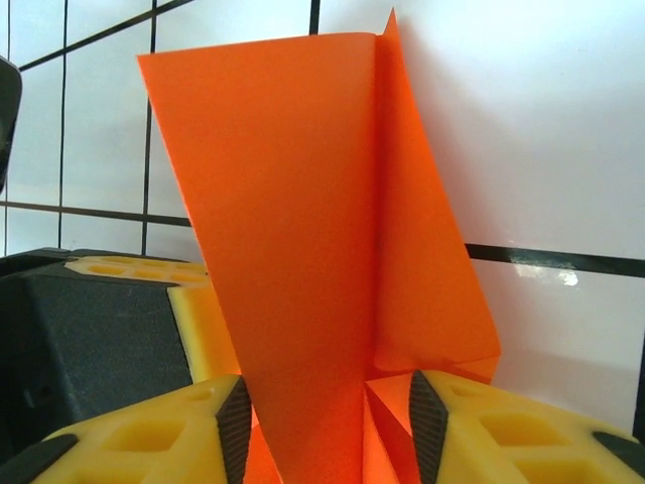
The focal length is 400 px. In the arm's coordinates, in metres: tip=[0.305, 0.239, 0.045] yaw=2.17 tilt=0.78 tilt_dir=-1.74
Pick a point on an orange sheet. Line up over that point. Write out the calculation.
Orange sheet: at (341, 272)
Where the gripper would land: (355, 382)
Error right in the image ≈ 0.001 m
Error up in the image ≈ 0.027 m
Image right, in the arm's axes = (cos(yaw), sin(yaw)) = (cos(2.17), sin(2.17)) = (-0.564, 0.826)
Image up, in the arm's axes = (-sin(yaw), cos(yaw)) = (-0.826, -0.564)
Move = error right · image right + error up · image up = 0.001 · (-0.564, 0.826) + 0.027 · (-0.826, -0.564) = (-0.023, -0.014) m
New position = tip + move = (0.305, 0.239) + (-0.023, -0.014) = (0.282, 0.225) m
Distance to move = √((-0.023)² + (-0.014)²) = 0.027 m
Lined up before the move (within 0.02 m)? 0.027 ≥ 0.02, so no
